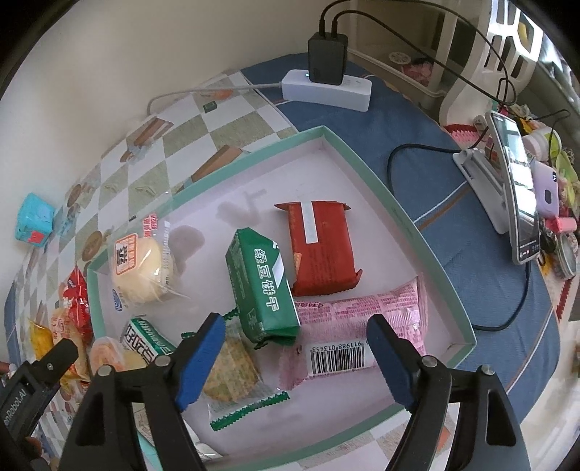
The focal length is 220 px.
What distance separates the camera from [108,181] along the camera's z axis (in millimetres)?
239

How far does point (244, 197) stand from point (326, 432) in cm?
21.4

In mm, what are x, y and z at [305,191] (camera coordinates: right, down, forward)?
(10, -57, 193)

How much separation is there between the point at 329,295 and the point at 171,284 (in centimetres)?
12.8

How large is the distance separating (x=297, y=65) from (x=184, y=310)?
40.9 cm

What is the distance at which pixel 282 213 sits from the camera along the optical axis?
0.188 m

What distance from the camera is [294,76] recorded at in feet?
0.733

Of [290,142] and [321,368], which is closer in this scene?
[321,368]

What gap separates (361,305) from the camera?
0.420ft

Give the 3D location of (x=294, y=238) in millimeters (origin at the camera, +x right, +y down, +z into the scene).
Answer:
(0, -11, 153)

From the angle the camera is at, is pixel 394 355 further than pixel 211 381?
No

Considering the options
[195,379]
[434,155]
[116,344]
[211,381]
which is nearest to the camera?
[195,379]

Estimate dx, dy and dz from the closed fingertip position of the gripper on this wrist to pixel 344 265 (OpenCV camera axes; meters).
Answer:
(0.032, -0.030, 0.015)

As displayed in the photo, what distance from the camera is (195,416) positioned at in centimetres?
14.0

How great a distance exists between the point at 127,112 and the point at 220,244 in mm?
335

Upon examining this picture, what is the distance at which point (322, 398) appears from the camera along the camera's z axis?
141 mm

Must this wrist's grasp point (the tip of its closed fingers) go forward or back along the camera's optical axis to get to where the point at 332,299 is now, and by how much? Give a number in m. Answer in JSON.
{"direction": "forward", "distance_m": 0.031}

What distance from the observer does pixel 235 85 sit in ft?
0.849

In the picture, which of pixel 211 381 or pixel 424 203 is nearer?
pixel 211 381

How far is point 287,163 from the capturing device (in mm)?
204

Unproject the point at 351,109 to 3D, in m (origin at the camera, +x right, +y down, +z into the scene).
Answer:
(0.072, -0.183, 0.230)

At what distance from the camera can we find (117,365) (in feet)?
0.317

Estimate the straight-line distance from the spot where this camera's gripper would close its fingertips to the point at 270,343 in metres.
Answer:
0.041

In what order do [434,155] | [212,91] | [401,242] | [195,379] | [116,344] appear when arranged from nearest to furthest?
[195,379], [116,344], [401,242], [434,155], [212,91]

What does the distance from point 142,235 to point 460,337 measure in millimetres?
260

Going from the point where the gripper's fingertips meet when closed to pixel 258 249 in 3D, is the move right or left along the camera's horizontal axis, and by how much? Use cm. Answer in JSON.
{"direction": "left", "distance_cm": 2.3}

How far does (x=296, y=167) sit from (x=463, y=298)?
0.649ft
